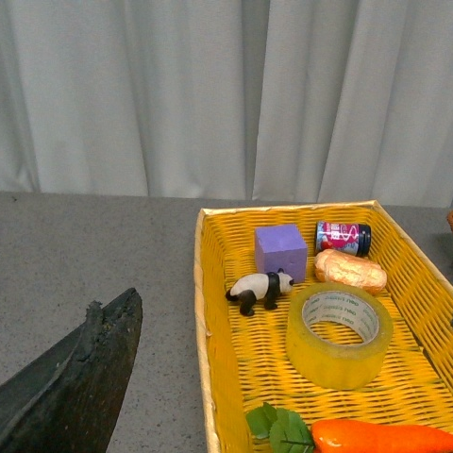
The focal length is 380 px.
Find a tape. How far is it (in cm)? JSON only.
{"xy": [341, 367], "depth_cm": 36.9}
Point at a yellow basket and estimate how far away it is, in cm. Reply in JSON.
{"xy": [425, 386], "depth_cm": 39.3}
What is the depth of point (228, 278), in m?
0.525
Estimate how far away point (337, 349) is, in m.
0.369
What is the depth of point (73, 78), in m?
0.603
